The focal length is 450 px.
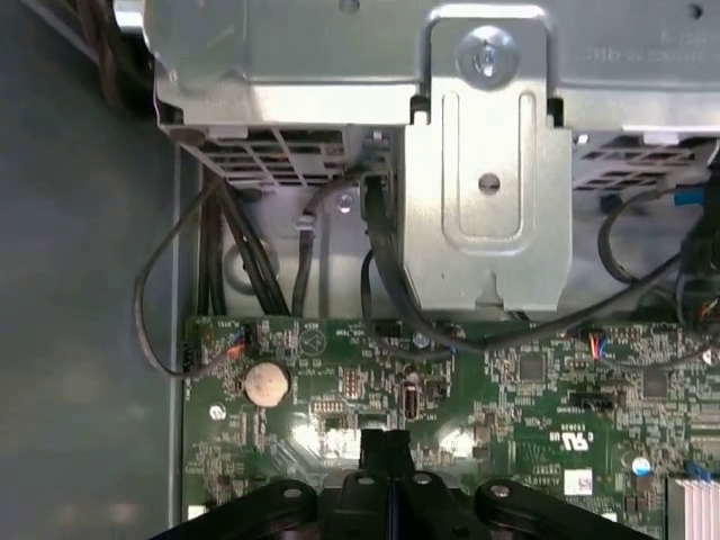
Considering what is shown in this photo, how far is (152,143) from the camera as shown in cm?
17.9

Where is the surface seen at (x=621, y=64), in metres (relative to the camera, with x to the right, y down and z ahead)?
(0.077, -0.061, 0.128)

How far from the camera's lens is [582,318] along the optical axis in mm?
196

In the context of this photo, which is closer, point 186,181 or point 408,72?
point 408,72

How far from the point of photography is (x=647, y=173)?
180 millimetres

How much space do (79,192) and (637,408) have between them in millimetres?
243

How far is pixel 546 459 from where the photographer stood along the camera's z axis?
0.206 m

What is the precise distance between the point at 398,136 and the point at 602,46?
0.064 m

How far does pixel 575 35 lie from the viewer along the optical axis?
0.128 meters

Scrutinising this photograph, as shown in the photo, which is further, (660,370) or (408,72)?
(660,370)

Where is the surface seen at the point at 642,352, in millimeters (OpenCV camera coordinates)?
(134, 36, 207)

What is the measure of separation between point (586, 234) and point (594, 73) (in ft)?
0.364

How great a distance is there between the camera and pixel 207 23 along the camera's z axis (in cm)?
9.5

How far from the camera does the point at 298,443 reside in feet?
0.679

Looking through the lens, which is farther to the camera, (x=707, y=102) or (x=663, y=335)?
(x=663, y=335)

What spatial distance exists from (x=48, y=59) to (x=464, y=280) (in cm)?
12.8

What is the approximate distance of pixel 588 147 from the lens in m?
0.148

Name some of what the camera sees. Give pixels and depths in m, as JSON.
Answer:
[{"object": "board", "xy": [529, 384], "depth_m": 0.207}]
